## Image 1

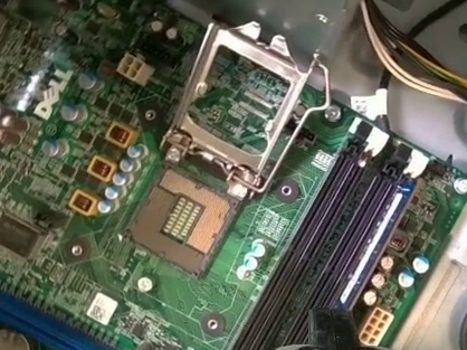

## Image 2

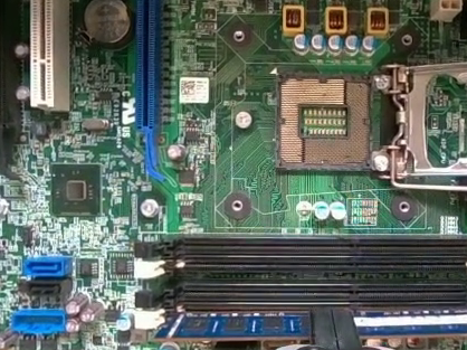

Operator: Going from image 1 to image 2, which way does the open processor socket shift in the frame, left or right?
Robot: Right.
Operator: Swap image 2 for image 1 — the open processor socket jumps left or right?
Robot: Left.
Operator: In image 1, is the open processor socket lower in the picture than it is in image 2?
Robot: Yes.
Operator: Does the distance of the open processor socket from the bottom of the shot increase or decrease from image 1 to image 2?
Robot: Increase.
